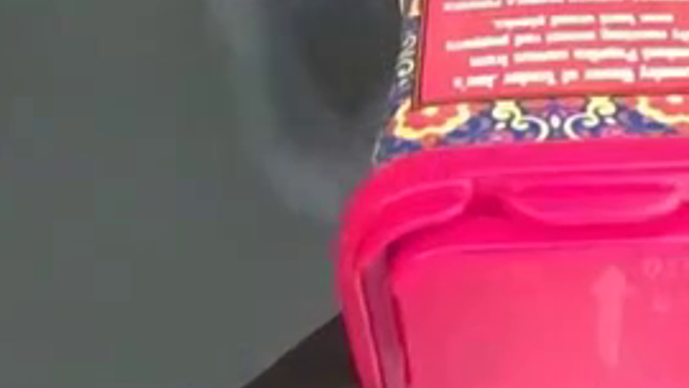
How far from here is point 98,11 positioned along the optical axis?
10.70 inches

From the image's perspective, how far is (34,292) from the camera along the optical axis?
29.3 centimetres

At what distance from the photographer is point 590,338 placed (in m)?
0.074

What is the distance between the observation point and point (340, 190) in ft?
0.943

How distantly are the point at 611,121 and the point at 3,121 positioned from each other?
244 millimetres

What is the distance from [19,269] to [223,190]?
6.9 cm

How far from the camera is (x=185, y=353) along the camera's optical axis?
0.300 m

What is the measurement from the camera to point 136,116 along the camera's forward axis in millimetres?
280

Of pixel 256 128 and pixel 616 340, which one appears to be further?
pixel 256 128

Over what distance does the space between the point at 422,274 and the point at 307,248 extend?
0.222m

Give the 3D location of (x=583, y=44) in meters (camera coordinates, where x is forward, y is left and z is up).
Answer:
(0.082, -0.024, 0.015)

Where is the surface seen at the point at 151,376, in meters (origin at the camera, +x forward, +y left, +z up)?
(0.302, 0.064, -0.062)

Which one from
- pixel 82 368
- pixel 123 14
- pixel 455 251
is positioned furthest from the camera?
pixel 82 368

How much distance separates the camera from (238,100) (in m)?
0.280

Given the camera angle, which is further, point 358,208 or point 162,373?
point 162,373

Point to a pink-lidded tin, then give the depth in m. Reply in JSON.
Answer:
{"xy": [585, 241], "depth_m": 0.068}

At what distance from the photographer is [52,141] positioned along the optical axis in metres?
0.281
